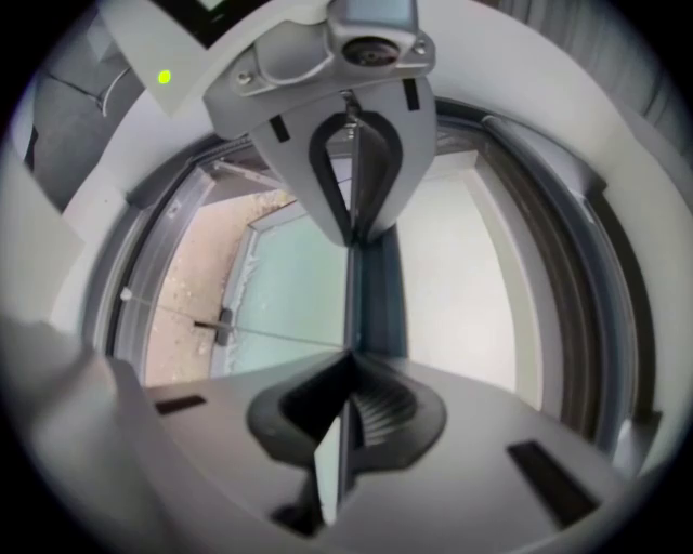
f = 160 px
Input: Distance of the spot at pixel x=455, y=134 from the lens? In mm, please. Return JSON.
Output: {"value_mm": 250}
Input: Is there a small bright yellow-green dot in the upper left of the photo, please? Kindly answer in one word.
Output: Yes
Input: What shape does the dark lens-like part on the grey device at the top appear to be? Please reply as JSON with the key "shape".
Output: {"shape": "oval"}
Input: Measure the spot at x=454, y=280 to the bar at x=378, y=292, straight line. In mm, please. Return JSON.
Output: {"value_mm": 202}
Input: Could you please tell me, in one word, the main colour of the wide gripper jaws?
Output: Grey
